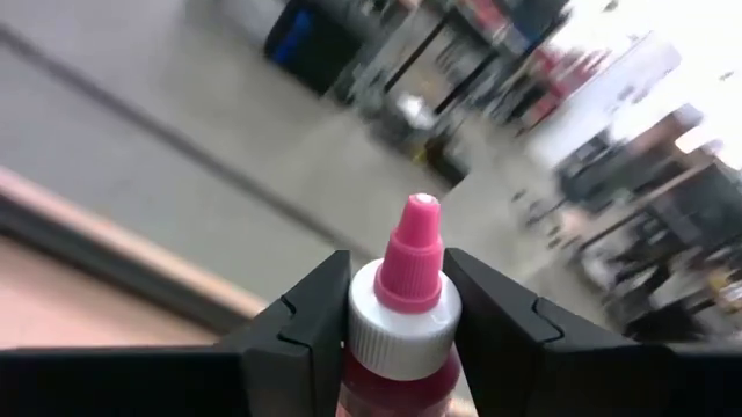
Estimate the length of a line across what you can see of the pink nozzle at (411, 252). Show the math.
Actual size ≈ 1.2 cm
Edge pixels: (388, 244), (441, 262)
Size in pixels = √((441 − 388)² + (262 − 244)²) = 56 px
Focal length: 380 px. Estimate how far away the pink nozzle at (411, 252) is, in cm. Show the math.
Distance from the camera = focal length × actual size / size in pixels = 380 × 1.2 / 56 = 8.1 cm
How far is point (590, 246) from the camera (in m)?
4.415
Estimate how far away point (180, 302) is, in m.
0.259
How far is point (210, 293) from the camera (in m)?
0.274
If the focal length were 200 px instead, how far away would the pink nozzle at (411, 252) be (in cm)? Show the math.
Distance from the camera = focal length × actual size / size in pixels = 200 × 1.2 / 56 = 4.3 cm
